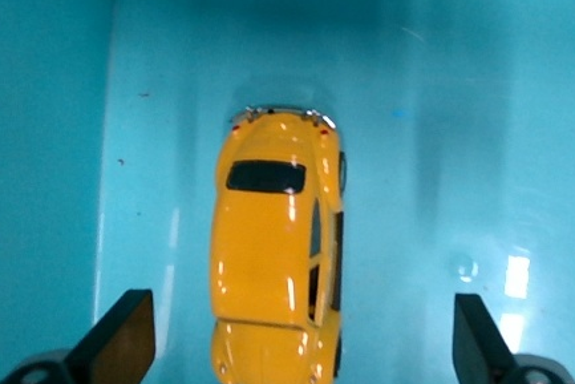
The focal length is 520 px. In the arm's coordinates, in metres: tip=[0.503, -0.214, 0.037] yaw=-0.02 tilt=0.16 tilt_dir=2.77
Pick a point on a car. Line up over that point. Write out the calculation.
Car: pixel (278, 255)
Spot straight below the gripper: (308, 303)
Error right in the image: about -0.008 m
Error up in the image: about 0.016 m
Image right, in the arm's axes = (cos(yaw), sin(yaw)) = (cos(-0.02), sin(-0.02)) = (1.000, -0.020)
Image up, in the arm's axes = (-sin(yaw), cos(yaw)) = (0.020, 1.000)
Move = error right * image right + error up * image up = -0.008 * (1.000, -0.020) + 0.016 * (0.020, 1.000) = (-0.008, 0.016) m
Target = tip + move = (0.503, -0.214) + (-0.008, 0.016) = (0.495, -0.198) m
Distance to move = sqrt((-0.008)^2 + 0.016^2) = 0.018 m
Already lined up (within 0.02 m)? 0.018 < 0.02, so yes
